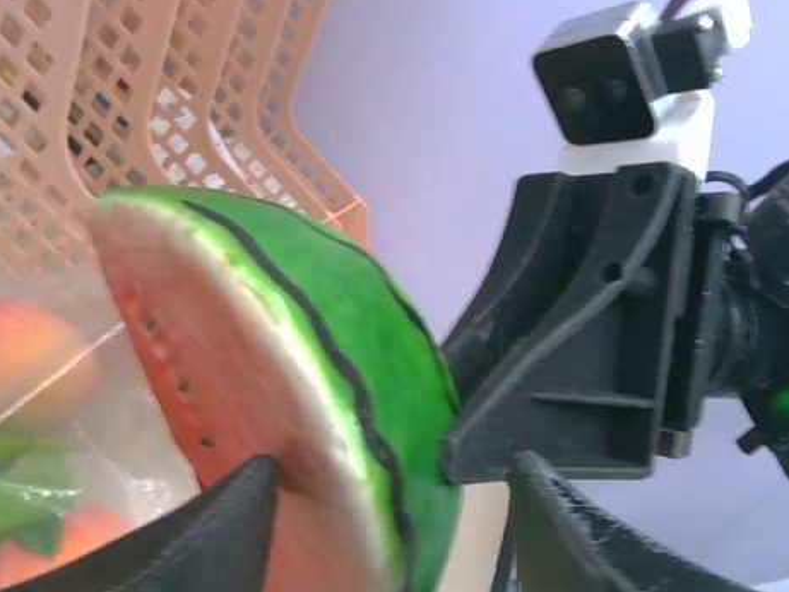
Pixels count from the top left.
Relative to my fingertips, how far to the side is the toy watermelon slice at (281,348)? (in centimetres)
2.2 cm left
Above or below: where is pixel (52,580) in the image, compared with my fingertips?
below
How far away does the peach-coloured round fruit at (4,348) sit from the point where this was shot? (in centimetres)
31.7 cm
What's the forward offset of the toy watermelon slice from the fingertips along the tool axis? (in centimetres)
1.0 cm
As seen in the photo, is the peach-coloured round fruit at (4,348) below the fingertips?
no
